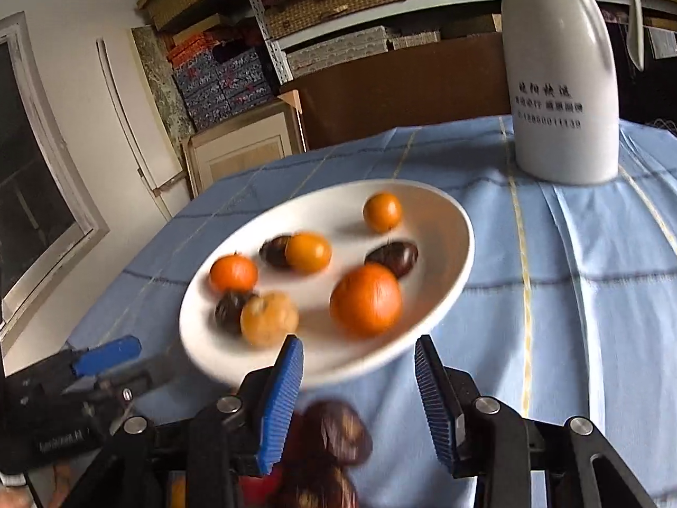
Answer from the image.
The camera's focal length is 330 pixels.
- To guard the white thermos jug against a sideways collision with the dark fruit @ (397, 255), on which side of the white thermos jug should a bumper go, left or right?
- Left
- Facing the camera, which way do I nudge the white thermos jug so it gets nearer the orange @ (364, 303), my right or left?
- Right
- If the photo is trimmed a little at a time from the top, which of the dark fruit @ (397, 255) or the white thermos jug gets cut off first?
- The white thermos jug
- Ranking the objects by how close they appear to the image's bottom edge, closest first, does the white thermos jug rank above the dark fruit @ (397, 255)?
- No
